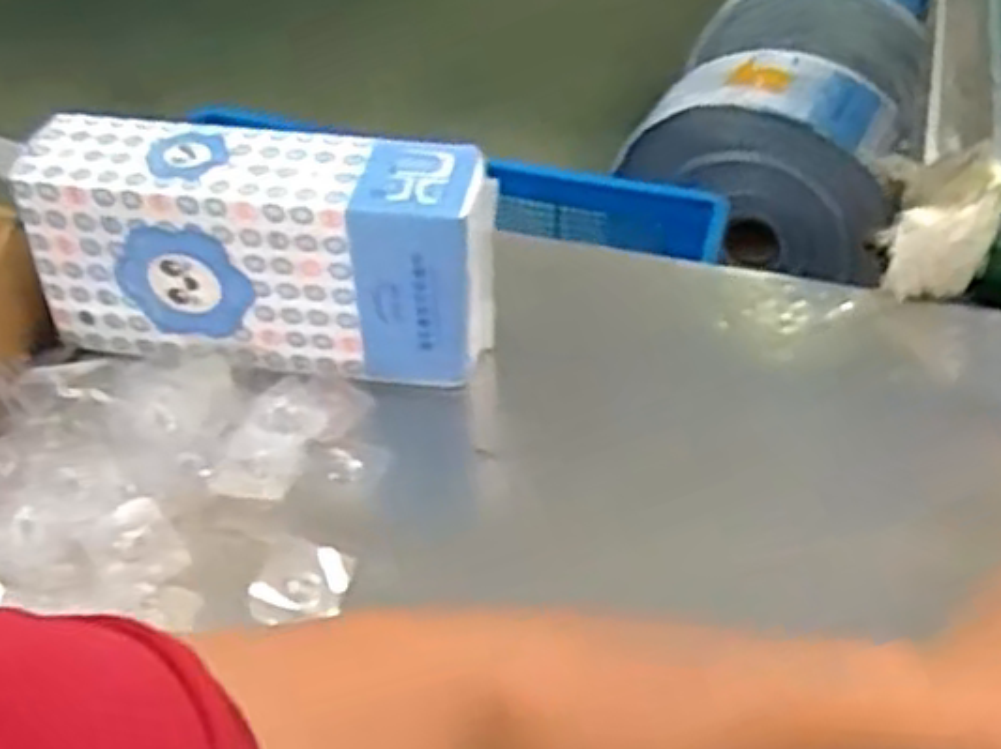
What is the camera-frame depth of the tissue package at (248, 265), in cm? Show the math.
Edges: (24, 230), (491, 269)
Actual size parallel to the image plane ≈ 33.1 cm
Size in the image = √((491 - 24)² + (269 - 230)²) = 469 px
Focal length ≈ 1240 px
Distance from the camera = focal length · actual size / size in the image = 1240 · 33.1 / 469 = 87.5 cm
